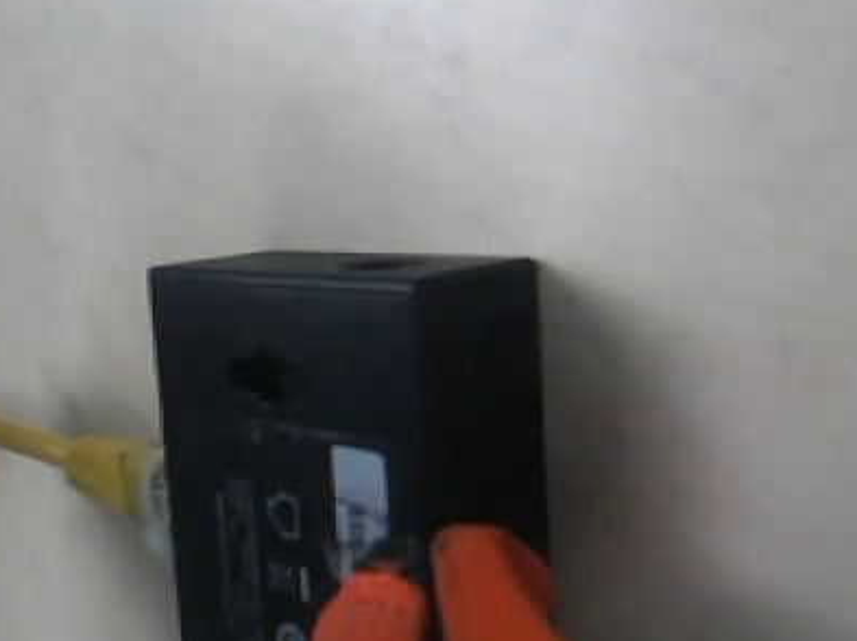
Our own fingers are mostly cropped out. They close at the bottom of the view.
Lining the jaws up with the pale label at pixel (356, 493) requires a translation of 0.9 centimetres left and 1.6 centimetres up.
